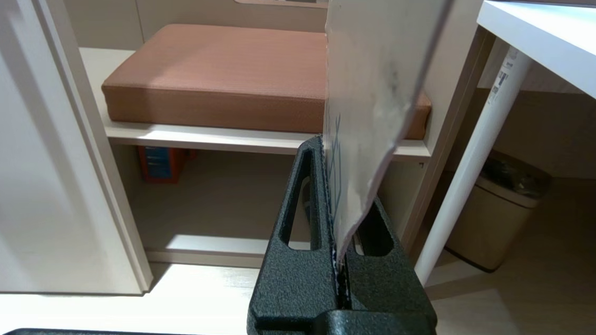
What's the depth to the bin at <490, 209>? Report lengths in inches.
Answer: Roughly 35.2 inches from the viewpoint.
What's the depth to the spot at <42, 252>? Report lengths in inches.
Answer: Roughly 29.6 inches from the viewpoint.
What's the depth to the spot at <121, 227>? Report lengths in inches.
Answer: Roughly 28.3 inches from the viewpoint.
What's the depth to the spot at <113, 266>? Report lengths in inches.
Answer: Roughly 31.1 inches from the viewpoint.
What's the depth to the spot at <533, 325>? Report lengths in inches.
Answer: Roughly 35.0 inches from the viewpoint.
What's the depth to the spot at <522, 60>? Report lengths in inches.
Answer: Roughly 19.8 inches from the viewpoint.
